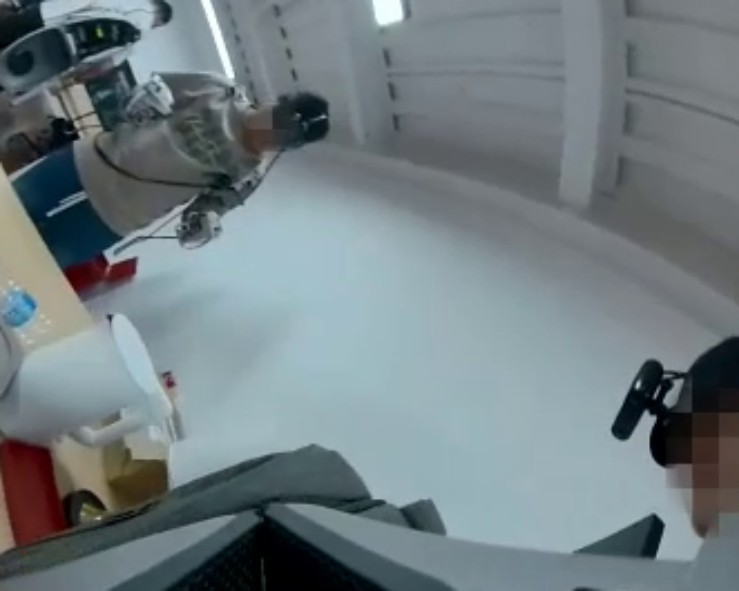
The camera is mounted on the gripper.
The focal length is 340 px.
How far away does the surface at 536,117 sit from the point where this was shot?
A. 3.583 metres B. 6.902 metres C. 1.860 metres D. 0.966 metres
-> C. 1.860 metres
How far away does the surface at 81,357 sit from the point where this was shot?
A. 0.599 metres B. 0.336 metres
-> B. 0.336 metres
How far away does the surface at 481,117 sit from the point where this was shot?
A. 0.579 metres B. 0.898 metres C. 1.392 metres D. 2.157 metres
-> D. 2.157 metres
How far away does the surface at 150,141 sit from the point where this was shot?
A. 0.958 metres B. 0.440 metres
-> A. 0.958 metres
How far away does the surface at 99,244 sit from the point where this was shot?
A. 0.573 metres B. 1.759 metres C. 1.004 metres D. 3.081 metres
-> C. 1.004 metres
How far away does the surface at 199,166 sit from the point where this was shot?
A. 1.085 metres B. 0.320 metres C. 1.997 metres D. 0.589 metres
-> A. 1.085 metres
